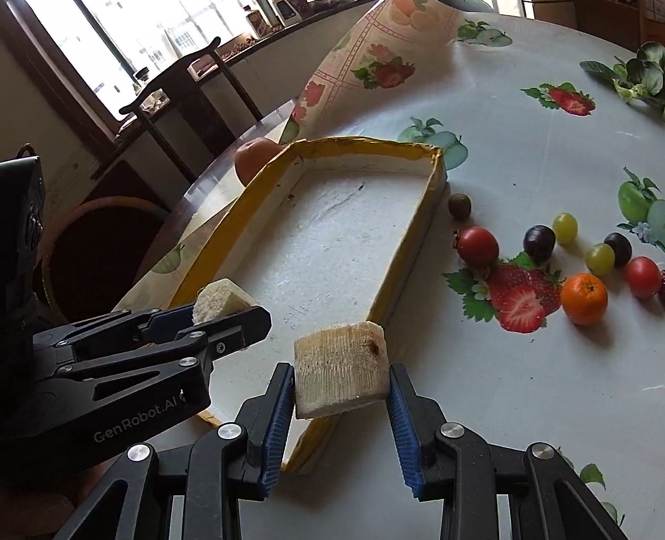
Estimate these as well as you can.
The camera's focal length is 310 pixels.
(1) How far off is point (x=136, y=242) from whoever took this picture?
Solution: The range from the camera to point (x=136, y=242) is 116.5 centimeters.
(2) Point (x=129, y=252) and point (x=410, y=207): which is further from the camera?
Solution: Comparing how far point (x=129, y=252) and point (x=410, y=207) are from the camera, the farther is point (x=129, y=252).
(3) does point (x=79, y=338) sit further than 8 centimeters away from the lens
Solution: yes
(4) Would you say point (x=446, y=344) lies more than 10 centimeters from where the camera is?
Solution: yes
(5) What's the camera's distance to point (x=543, y=169)?
Solution: In camera coordinates, point (x=543, y=169) has a depth of 23.8 centimeters.
(6) How far is point (x=527, y=110) from me, looking through this camera?
Solution: The distance between the lens and point (x=527, y=110) is 26.8 centimeters.
